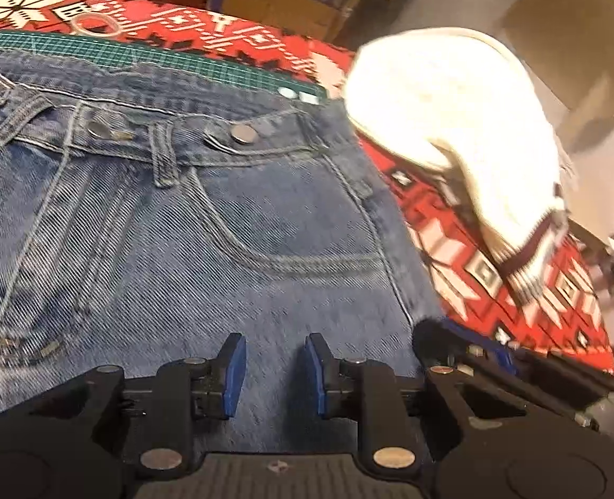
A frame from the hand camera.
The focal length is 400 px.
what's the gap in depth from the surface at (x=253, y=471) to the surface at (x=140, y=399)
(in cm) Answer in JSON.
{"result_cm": 2.8}
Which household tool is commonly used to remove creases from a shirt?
An iron
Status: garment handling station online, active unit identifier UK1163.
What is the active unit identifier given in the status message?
UK1163
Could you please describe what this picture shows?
A black gripper with blue-lined jaws is positioned over a pair of blue denim jeans, with a white knitted garment lying nearby on a red patterned cloth.
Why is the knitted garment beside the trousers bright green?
It is not green; it is white.
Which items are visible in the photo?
Jeans, white knitted garment, red patterned cloth, green mat, gripper
